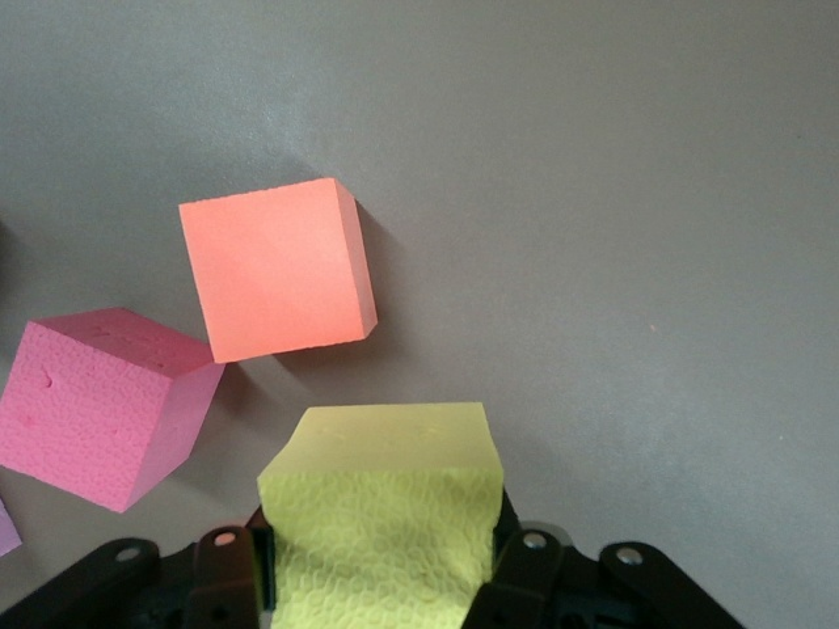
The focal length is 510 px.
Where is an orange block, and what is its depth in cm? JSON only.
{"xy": [278, 258], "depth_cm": 19.1}
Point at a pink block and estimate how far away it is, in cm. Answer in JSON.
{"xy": [106, 400], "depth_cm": 19.6}
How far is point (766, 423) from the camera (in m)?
0.257
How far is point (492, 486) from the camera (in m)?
0.122
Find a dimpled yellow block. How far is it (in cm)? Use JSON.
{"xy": [380, 497], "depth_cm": 12.1}
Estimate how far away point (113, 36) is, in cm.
24.0
